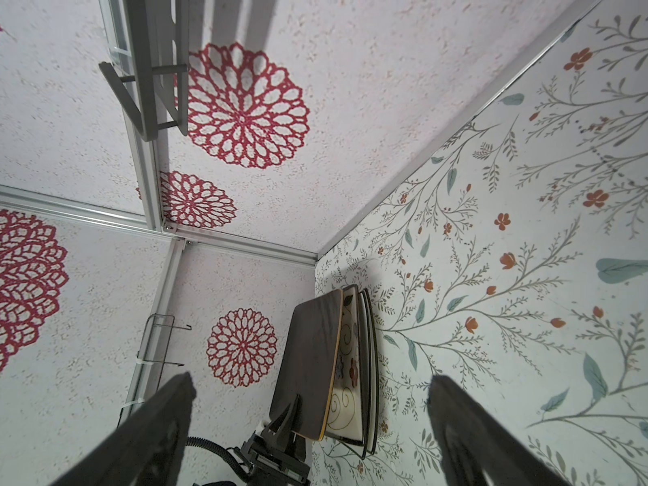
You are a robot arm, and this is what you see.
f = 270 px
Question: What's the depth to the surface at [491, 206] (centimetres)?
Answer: 31 centimeters.

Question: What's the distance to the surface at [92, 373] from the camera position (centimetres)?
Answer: 52 centimeters.

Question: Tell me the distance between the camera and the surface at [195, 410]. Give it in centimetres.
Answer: 58 centimeters.

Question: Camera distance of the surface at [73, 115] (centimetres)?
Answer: 40 centimeters.

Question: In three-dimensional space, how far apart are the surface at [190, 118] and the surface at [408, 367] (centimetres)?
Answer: 47 centimeters.

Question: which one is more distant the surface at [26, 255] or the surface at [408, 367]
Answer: The surface at [26, 255].

